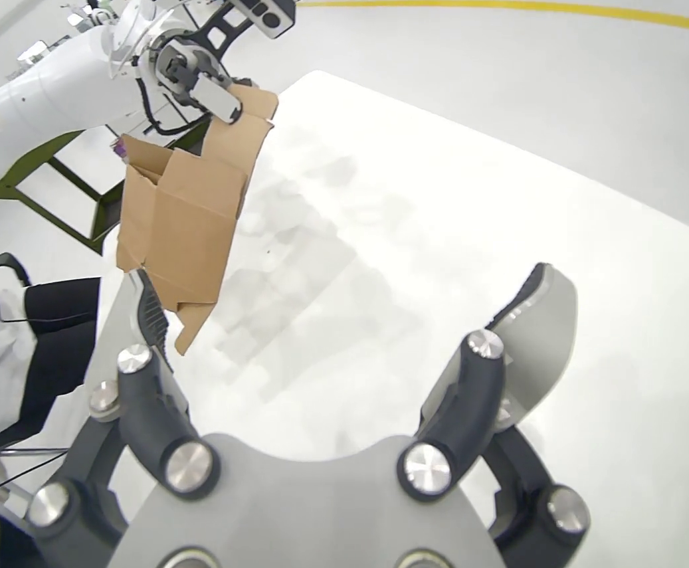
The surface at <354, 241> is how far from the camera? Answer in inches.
14.3 in
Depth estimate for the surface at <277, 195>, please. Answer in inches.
18.1 in
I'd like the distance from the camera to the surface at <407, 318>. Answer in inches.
11.6 in
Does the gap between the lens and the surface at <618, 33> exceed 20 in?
Yes
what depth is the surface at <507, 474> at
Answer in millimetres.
84 mm
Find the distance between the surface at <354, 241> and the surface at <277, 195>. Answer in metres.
0.170 m
